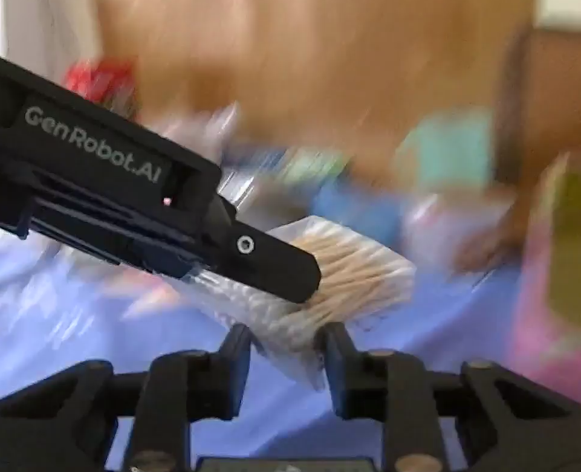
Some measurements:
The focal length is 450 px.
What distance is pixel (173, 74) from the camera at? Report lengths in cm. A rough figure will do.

71 centimetres, roughly.

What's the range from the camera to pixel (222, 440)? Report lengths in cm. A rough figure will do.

Around 20 centimetres.

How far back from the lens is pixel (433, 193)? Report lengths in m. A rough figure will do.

Somewhere near 0.37 metres.

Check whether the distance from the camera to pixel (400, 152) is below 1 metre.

Yes.

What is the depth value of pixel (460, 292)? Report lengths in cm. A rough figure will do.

31 centimetres, roughly.

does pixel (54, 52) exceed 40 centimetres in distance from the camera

Yes.

